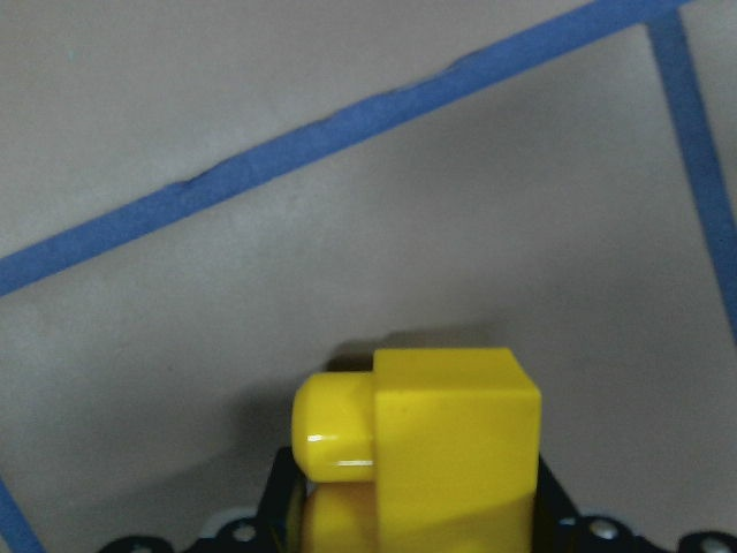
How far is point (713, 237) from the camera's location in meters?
0.16

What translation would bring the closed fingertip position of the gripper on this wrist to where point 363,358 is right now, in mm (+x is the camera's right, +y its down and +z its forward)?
(-15, -33, 5)

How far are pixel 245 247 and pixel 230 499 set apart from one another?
83 millimetres

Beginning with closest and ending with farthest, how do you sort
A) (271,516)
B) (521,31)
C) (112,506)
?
(271,516), (521,31), (112,506)

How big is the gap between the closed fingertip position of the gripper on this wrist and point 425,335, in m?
0.04

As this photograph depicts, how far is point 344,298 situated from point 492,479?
0.219 ft

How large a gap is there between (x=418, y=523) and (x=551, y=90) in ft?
0.40

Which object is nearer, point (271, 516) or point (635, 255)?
point (271, 516)

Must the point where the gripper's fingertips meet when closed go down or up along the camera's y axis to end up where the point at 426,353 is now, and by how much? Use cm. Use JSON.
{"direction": "up", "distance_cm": 3.8}

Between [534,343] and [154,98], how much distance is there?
133 millimetres

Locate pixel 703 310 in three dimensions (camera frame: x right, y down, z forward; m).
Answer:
(0.103, 0.010, 0.166)

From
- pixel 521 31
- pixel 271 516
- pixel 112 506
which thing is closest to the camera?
pixel 271 516

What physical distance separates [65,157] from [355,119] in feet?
0.28

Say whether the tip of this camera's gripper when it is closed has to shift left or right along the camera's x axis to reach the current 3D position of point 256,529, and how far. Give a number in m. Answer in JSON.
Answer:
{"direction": "left", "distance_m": 0.036}

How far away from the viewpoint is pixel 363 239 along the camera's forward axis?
0.522 ft

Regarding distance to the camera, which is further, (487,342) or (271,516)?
(487,342)

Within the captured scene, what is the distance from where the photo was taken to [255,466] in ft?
0.56

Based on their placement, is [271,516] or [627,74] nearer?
[271,516]

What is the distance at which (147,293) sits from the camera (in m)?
0.16

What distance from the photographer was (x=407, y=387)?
12.3cm

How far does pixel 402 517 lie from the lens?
0.12 meters

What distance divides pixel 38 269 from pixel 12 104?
4.7 centimetres

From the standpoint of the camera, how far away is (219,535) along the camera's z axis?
4.26 inches

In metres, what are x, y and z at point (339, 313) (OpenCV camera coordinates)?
(-0.010, 0.011, 0.163)

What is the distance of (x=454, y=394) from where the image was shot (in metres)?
0.12

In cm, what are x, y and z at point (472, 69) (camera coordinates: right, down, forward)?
(2.9, -5.9, 15.1)

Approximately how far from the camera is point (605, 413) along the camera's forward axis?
17.1cm
